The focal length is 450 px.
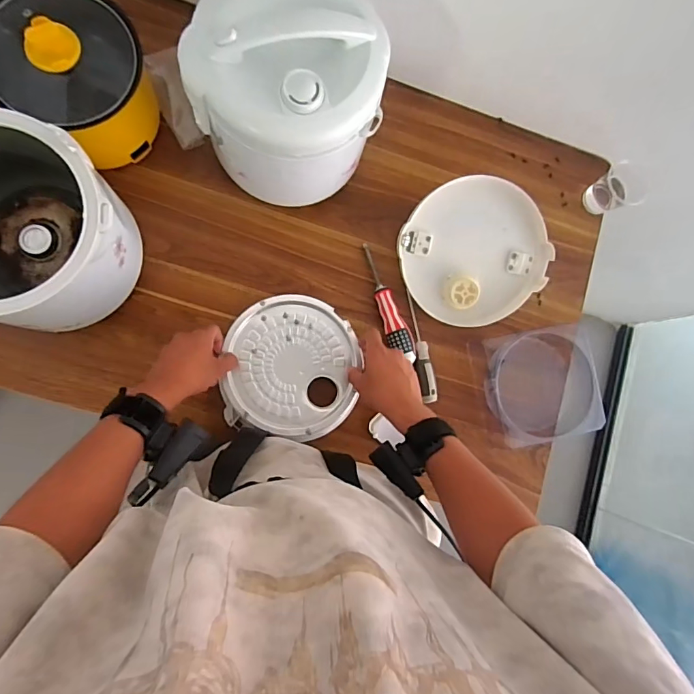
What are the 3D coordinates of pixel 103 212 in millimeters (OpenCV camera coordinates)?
(-247, -137, 457)

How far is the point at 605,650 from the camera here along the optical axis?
26.9cm

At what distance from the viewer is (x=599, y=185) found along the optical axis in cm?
71.6

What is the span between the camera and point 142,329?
61.5 centimetres

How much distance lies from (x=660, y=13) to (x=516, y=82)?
47.5 centimetres

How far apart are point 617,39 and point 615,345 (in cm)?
98.6

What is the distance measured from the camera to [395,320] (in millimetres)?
636

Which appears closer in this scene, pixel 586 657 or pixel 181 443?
pixel 586 657

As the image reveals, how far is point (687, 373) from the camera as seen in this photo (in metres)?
1.327

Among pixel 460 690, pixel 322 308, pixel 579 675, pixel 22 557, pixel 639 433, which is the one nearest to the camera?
pixel 460 690

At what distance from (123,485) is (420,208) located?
1.612ft

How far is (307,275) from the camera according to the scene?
0.654 metres

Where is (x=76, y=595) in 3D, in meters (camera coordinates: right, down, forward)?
(-0.159, 0.146, 0.265)

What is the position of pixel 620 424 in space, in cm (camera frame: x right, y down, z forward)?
(88.0, 24.9, 145.0)

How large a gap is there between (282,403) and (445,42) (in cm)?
57.5

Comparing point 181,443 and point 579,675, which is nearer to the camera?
point 579,675

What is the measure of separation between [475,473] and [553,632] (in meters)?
0.173

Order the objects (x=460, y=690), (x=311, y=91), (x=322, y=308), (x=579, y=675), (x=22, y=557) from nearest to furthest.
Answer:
(x=460, y=690)
(x=579, y=675)
(x=22, y=557)
(x=311, y=91)
(x=322, y=308)

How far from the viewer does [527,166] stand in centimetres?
73.1

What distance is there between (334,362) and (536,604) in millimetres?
374

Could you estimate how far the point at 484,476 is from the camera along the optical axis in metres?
0.455

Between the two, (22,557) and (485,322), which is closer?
(22,557)

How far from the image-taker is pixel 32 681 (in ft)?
0.719
